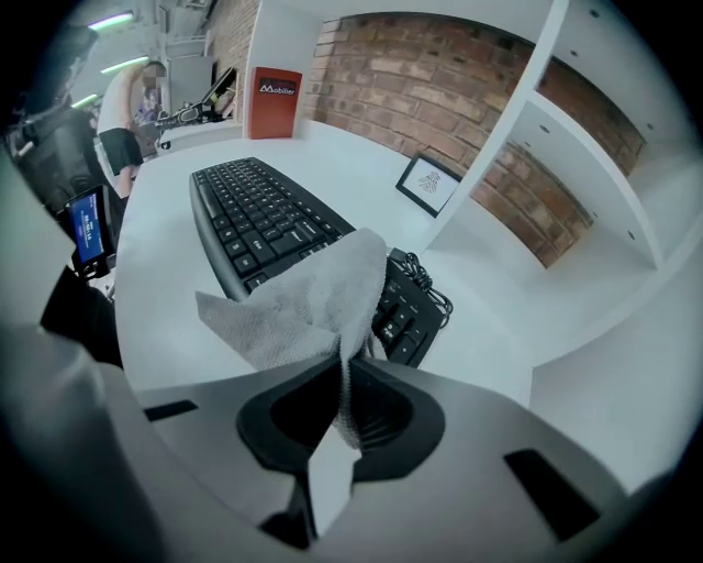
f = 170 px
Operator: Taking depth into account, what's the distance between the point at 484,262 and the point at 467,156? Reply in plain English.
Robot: About 289 millimeters, straight-line.
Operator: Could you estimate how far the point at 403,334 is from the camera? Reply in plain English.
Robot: Roughly 131 millimeters.
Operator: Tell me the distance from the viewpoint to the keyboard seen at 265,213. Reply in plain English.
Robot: About 180 millimeters from the camera.
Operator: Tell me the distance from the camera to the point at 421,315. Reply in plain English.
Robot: About 148 millimeters.
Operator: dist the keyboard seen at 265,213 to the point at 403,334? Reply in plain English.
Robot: About 198 millimeters.
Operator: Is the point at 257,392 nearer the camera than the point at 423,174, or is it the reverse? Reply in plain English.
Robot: The closer one is the point at 257,392.
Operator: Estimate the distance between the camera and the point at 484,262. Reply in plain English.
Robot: 297 millimeters, roughly.
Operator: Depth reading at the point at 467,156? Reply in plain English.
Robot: Estimated at 328 millimeters.
